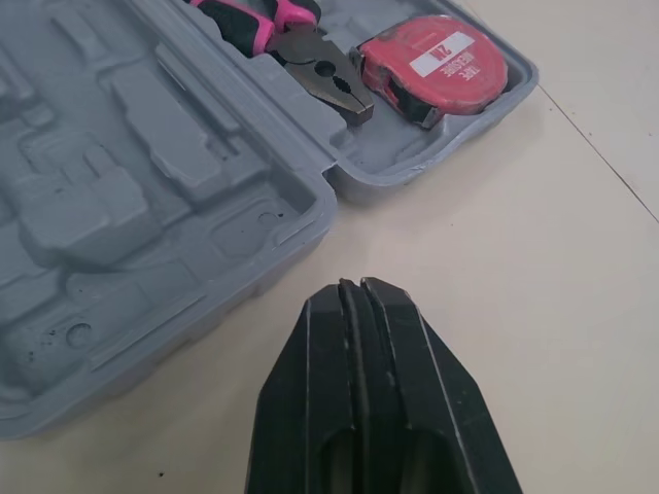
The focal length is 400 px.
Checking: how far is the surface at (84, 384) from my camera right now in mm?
103 mm.
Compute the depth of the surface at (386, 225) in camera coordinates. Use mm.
153 mm.
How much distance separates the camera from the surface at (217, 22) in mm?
179 mm.
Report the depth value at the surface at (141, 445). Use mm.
112 mm.
